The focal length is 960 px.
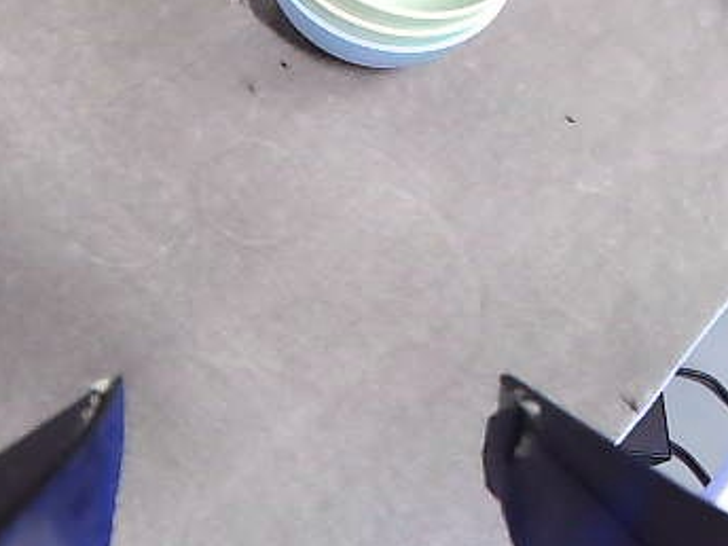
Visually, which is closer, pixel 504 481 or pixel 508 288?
pixel 504 481

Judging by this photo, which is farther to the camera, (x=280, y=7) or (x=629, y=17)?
(x=629, y=17)

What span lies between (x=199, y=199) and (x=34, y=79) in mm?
102

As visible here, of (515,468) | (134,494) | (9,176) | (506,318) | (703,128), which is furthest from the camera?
(703,128)

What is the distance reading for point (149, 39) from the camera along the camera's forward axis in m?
0.491

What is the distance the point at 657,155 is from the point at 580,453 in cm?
48.7

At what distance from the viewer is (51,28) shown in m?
0.478

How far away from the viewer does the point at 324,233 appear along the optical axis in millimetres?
479

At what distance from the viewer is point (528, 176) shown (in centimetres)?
52.6

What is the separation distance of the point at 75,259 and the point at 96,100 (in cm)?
8.7

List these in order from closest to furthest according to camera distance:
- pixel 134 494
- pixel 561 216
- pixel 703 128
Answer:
pixel 134 494 → pixel 561 216 → pixel 703 128

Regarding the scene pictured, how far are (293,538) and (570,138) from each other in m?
0.460

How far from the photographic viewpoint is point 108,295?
43.5 cm

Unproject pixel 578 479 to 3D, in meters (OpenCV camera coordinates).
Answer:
(0.021, 0.020, 0.095)

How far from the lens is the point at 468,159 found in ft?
1.702

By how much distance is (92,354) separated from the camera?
42.3cm

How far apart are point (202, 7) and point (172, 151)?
0.091 metres

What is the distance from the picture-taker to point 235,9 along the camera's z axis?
20.17 inches

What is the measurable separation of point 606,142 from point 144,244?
268 millimetres

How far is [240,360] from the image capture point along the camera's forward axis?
0.442 metres

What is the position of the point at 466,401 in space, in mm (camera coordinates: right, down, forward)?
(49, 61, 467)

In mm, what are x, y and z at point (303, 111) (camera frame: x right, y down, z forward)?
(-32, -85, 501)
